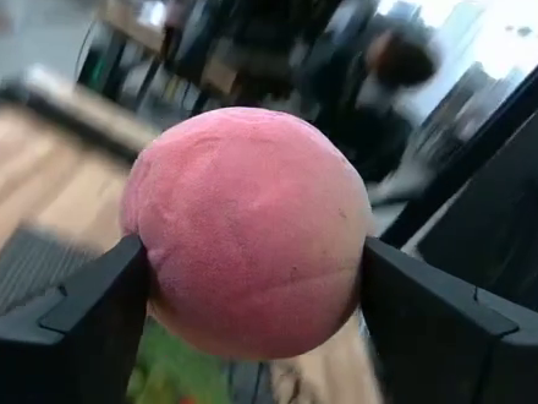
Prompt: Please work out how wide the pink ball is.
A) 3.9 centimetres
B) 6.2 centimetres
Response: B)

Prompt: From where this photo was taken, how far away is the pink ball?
A) 4.1 centimetres
B) 9.1 centimetres
C) 6.2 centimetres
D) 2.8 centimetres
Response: B)

